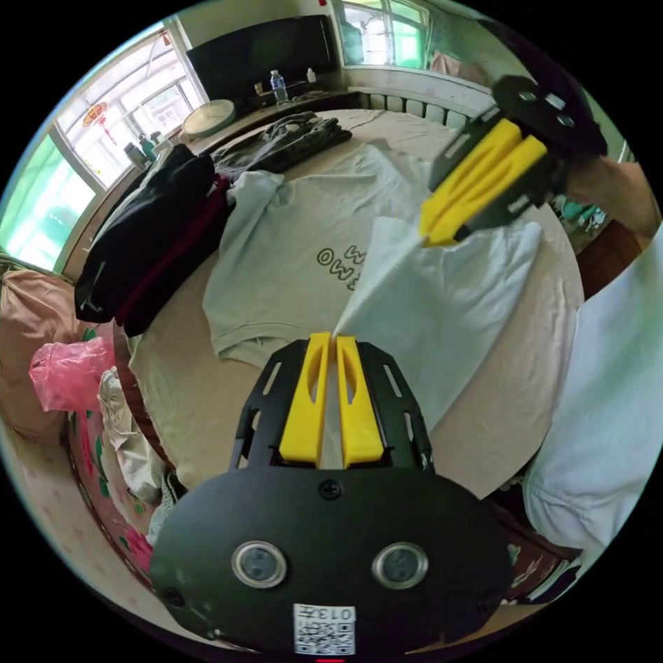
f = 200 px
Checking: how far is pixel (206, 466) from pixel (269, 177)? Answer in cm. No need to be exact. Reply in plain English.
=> The distance from pixel (206, 466) to pixel (269, 177) is 48 cm.
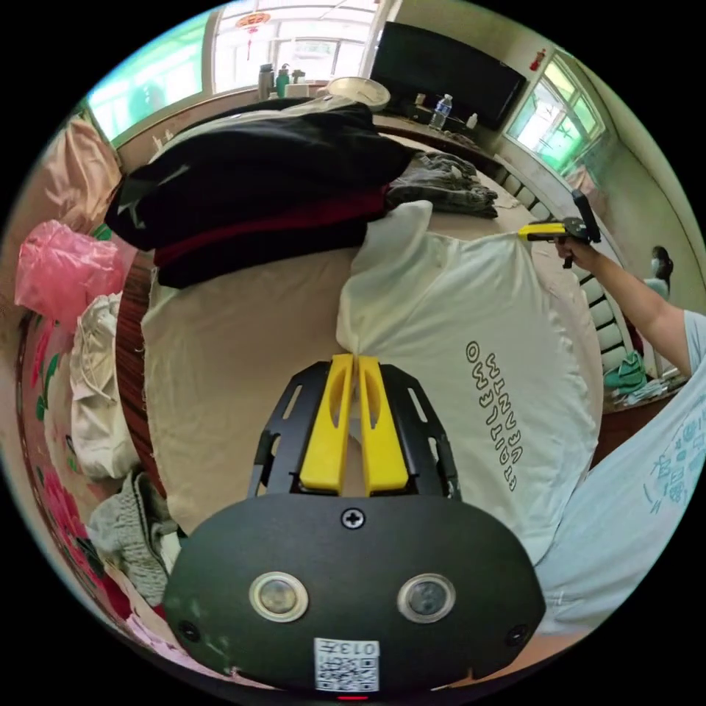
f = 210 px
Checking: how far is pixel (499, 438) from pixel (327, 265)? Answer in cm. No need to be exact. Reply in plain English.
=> The distance from pixel (499, 438) to pixel (327, 265) is 33 cm.
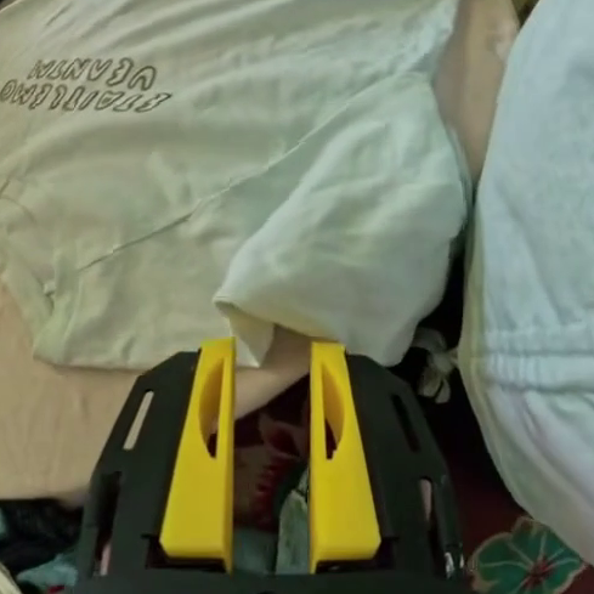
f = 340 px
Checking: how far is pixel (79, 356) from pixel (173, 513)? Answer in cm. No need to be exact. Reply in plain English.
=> The distance from pixel (79, 356) to pixel (173, 513) is 18 cm.
